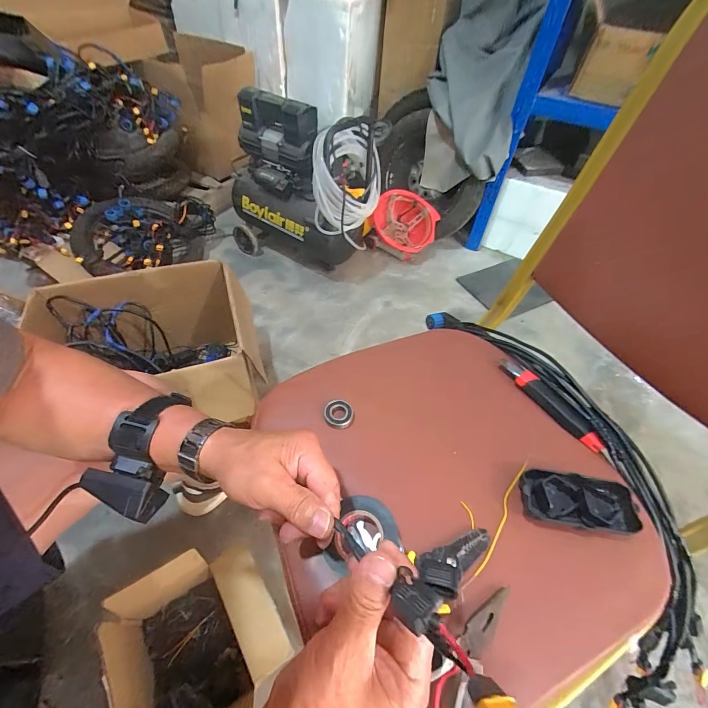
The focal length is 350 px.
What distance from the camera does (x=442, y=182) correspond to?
4.172 ft

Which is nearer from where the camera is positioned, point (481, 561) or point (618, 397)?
point (481, 561)

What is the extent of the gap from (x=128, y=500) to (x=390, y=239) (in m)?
1.150

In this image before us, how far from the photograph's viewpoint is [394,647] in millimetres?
211

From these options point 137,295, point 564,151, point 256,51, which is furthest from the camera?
point 256,51

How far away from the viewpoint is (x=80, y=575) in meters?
0.666

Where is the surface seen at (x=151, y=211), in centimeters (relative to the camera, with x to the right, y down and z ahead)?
(-70.3, -49.3, 120.8)

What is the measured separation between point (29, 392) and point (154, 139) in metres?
1.257

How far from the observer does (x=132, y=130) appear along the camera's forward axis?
1.179 m

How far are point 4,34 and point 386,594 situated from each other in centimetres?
176.7

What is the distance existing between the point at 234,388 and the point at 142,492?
389mm

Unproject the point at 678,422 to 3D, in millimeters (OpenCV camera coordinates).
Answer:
(839, 177, 900)

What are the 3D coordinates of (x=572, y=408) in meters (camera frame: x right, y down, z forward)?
(0.272, 0.067, 0.433)

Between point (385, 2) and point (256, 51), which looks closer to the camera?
point (385, 2)

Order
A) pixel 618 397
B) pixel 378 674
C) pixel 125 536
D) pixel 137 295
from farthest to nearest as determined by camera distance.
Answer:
pixel 618 397
pixel 137 295
pixel 125 536
pixel 378 674

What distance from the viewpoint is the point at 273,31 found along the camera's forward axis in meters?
1.292

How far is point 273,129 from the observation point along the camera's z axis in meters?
1.018

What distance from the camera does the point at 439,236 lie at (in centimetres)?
140.3

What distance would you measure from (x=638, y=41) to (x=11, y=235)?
1802 mm

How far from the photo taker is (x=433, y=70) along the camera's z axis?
4.022 feet

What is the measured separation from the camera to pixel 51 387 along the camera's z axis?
0.306m

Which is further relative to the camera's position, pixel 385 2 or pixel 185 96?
pixel 185 96

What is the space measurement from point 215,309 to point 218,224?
0.579m
